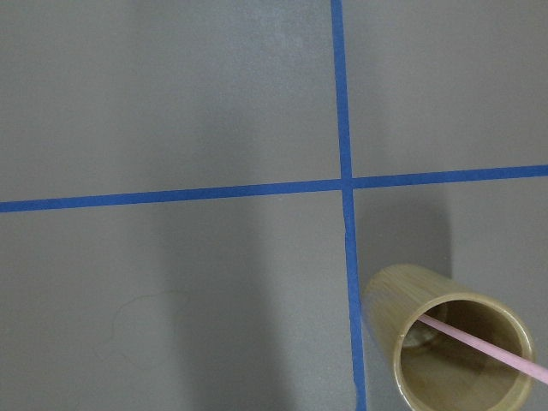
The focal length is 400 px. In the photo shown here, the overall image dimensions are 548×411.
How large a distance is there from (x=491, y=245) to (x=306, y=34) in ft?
0.826

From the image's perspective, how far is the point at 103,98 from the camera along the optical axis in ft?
1.221

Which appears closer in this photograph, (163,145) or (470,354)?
(470,354)

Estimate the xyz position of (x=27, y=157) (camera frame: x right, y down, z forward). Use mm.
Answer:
(-236, -44, 378)

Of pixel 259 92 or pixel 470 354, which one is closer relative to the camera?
pixel 470 354

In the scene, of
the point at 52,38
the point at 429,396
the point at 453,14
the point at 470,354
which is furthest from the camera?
the point at 52,38

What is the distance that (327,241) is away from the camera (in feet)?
1.186

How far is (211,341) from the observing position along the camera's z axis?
1.211 ft

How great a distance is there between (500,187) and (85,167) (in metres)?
0.380

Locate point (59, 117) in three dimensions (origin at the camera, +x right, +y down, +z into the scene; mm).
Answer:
(-204, -82, 375)

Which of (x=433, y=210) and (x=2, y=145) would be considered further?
(x=2, y=145)

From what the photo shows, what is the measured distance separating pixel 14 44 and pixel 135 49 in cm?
12.0

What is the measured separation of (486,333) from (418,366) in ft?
0.205

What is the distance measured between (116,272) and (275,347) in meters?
0.164

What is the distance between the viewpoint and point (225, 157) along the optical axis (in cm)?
36.6

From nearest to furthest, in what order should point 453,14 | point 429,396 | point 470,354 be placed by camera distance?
1. point 429,396
2. point 470,354
3. point 453,14

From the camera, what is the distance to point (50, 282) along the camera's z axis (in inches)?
14.87

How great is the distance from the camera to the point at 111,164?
1.223 feet

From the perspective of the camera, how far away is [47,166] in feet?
1.235

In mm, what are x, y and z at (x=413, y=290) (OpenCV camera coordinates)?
(92, 57, 262)

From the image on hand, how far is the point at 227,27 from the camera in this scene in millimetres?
365

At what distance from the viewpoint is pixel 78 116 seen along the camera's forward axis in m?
0.374

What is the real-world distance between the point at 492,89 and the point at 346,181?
152 millimetres
